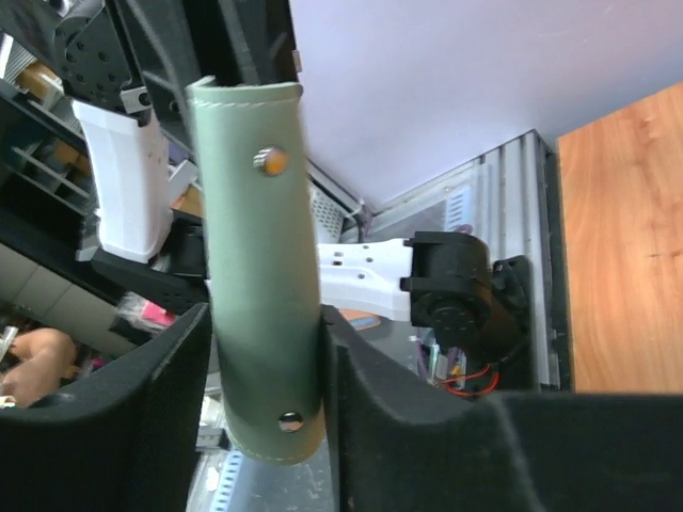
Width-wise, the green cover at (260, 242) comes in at 2.9 centimetres.
